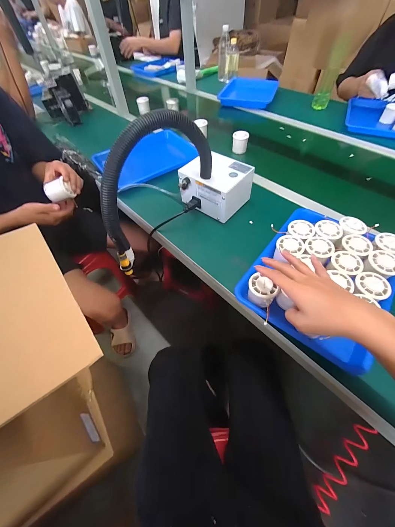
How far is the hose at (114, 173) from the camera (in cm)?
44.7
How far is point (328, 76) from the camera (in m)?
0.89
